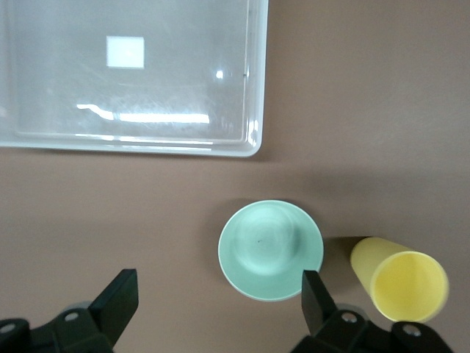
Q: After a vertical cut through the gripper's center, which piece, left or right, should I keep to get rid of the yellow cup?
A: left
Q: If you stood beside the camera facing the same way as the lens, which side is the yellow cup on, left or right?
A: right
